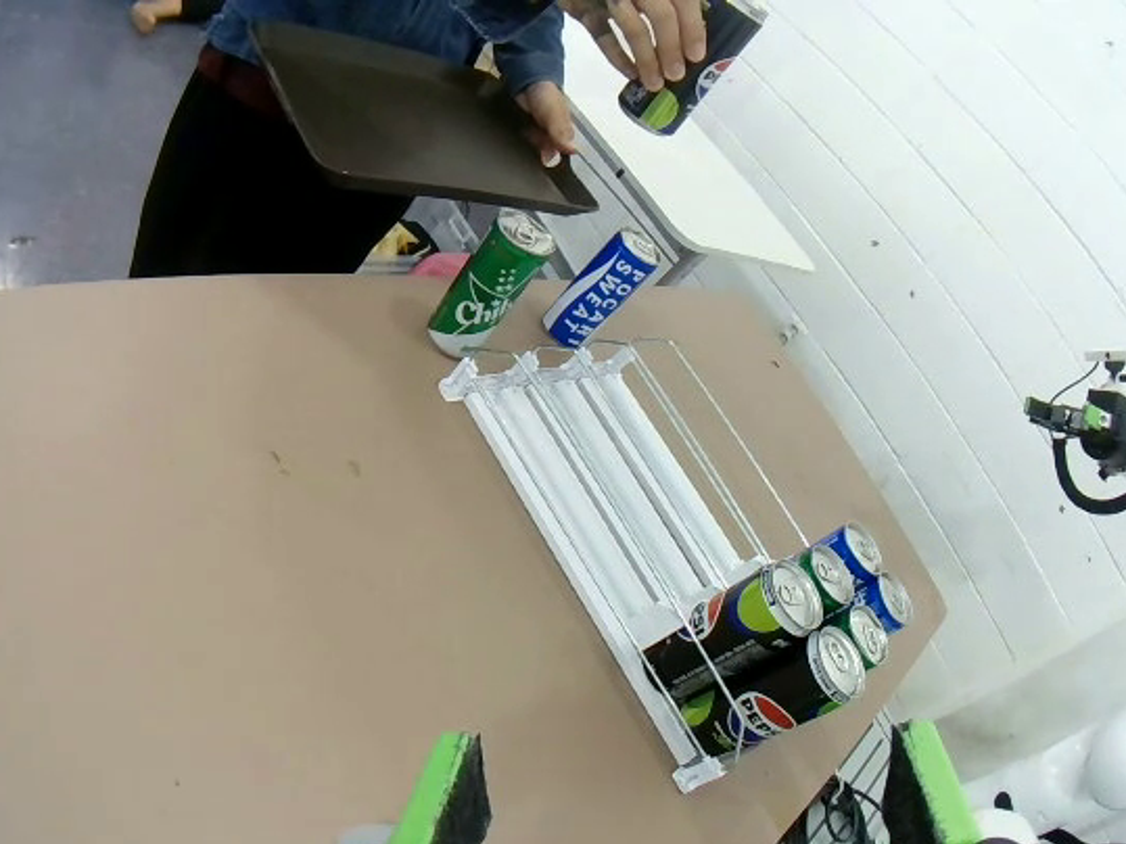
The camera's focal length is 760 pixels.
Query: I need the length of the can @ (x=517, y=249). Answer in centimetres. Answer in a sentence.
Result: Along its longest axis, the can @ (x=517, y=249) measures 13.2 centimeters.
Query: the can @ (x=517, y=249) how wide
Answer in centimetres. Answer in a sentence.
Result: The width of the can @ (x=517, y=249) is 4.7 centimeters.
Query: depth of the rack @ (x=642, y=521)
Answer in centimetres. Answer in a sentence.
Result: Relative to the camera, the rack @ (x=642, y=521) sits at a depth of 67.1 centimeters.
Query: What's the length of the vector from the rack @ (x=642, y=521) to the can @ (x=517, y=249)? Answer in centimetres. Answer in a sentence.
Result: In the real scene, the rack @ (x=642, y=521) and the can @ (x=517, y=249) are separated by 26.1 centimeters, point to point.
